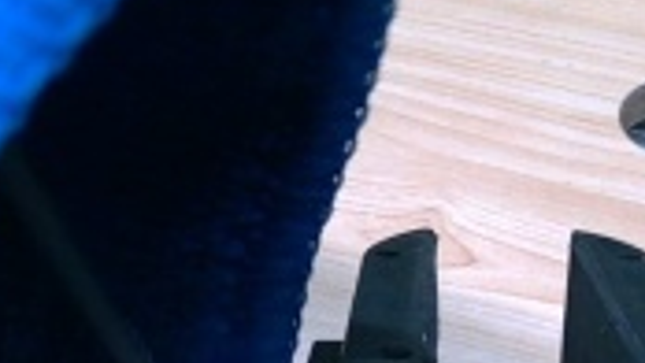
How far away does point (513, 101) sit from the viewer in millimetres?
290

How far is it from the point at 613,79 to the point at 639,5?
5.3 centimetres

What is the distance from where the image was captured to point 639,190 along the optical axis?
24.5cm

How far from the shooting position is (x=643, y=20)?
31.4 centimetres

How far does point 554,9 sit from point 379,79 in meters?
0.081

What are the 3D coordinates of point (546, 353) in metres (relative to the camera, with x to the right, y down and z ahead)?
(0.060, 0.046, 0.207)

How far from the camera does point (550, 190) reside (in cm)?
25.3

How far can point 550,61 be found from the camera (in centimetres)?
30.5

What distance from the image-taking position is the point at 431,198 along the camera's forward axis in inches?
10.24

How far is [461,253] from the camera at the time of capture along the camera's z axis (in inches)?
9.42

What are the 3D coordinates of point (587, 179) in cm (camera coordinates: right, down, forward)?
(8.6, -0.1, 25.4)

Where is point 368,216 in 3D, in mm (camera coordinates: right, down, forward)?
(16, 12, 259)

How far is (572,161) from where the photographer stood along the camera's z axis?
0.856 feet

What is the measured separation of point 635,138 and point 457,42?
87 millimetres

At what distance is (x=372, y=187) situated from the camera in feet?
0.884
